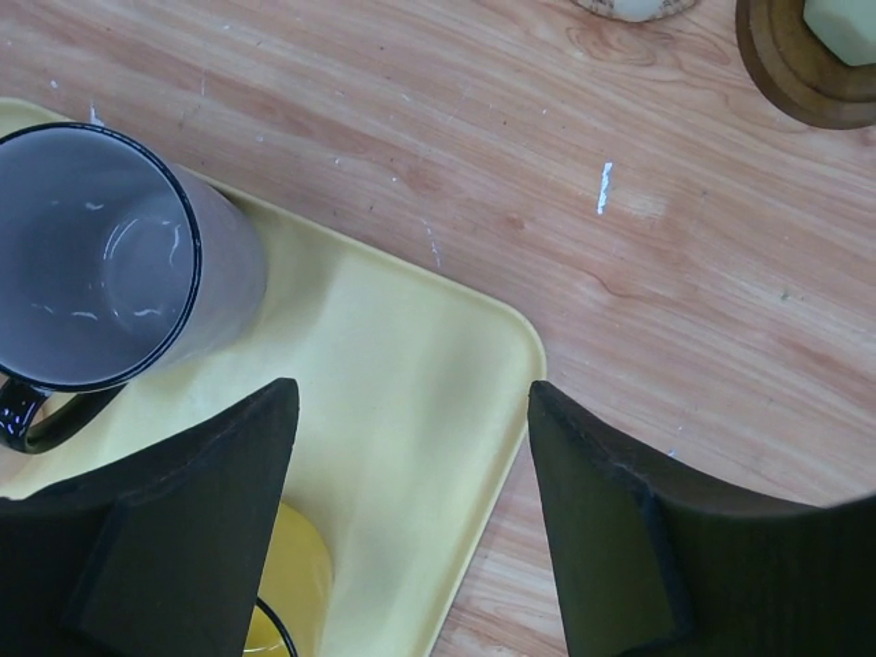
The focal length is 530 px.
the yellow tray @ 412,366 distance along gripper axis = 2.9 inches
